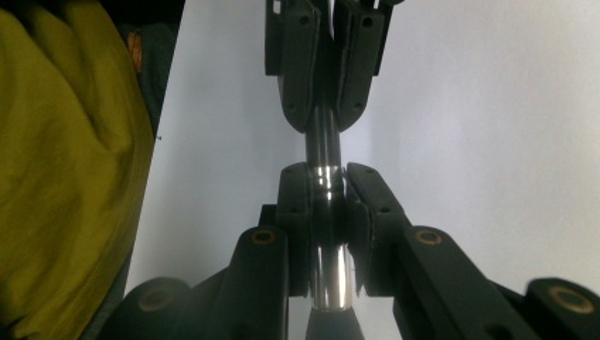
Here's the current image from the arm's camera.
(1) Quick one: depth of pixel [440, 216]? Round it.
Solution: 16 centimetres
(2) Could you estimate how far pixel [30, 295] is from the camera? Round it.
Solution: 22 centimetres
(3) Range to pixel [183, 208]? Round it.
Solution: 16 centimetres
(4) please estimate depth for pixel [365, 264]
Round it.
Solution: 8 centimetres
(5) Work out whether pixel [173, 77] or pixel [126, 172] is the more distant one.
Solution: pixel [126, 172]
(6) What is the distance between the camera and pixel [306, 94]? Round it.
Solution: 10 centimetres
